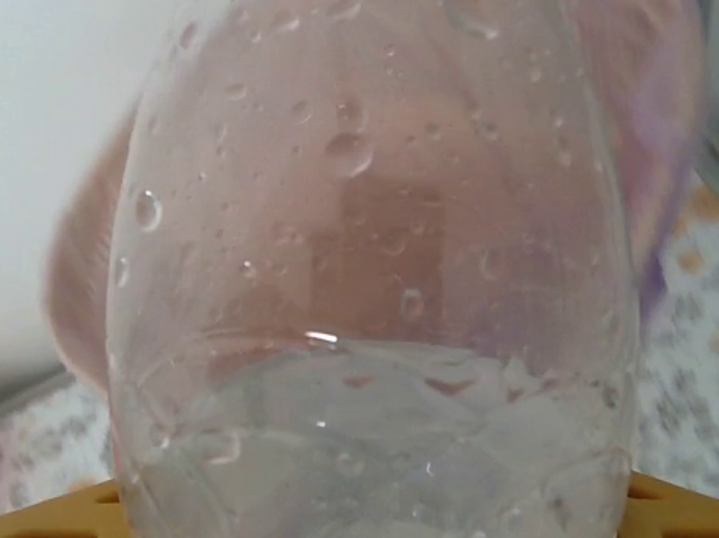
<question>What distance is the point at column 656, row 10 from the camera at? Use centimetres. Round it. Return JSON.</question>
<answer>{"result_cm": 24}</answer>
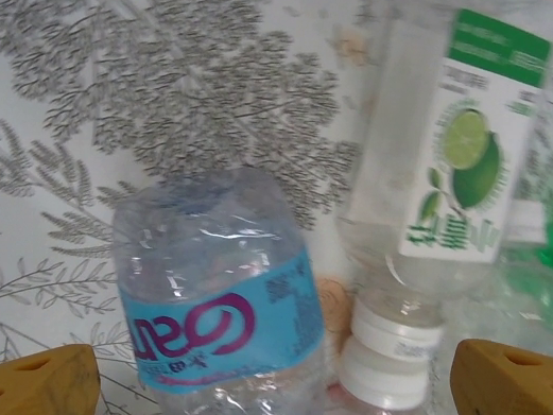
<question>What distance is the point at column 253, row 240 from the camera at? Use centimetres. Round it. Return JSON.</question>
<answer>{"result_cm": 14}</answer>
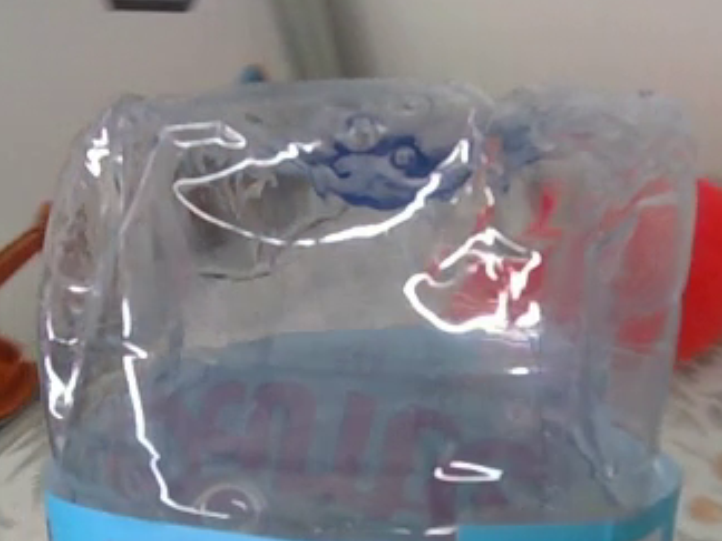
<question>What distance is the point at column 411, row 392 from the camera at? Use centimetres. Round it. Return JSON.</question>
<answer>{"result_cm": 6}</answer>
